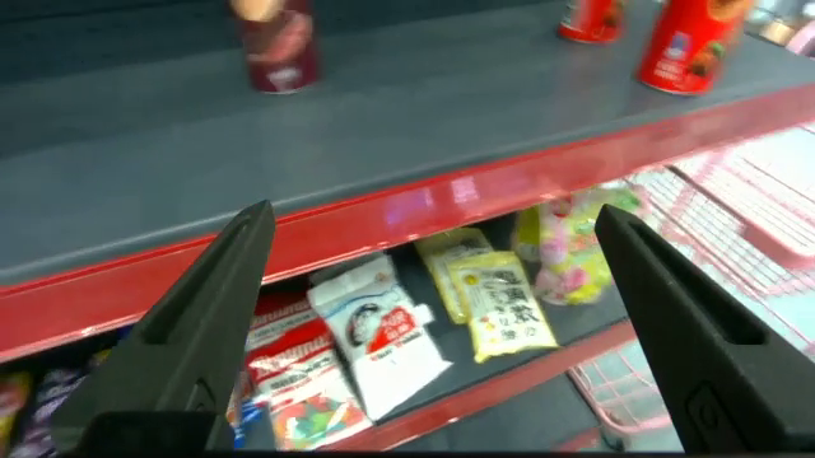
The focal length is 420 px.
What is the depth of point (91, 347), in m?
0.630
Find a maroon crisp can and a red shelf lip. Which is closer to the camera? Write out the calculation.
Maroon crisp can: pixel (278, 36), depth ≈ 34.4 cm
Red shelf lip: pixel (80, 303), depth ≈ 24.0 cm
Depths: 24.0 < 34.4
Closer: red shelf lip
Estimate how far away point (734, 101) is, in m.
0.365
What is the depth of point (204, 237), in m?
0.253
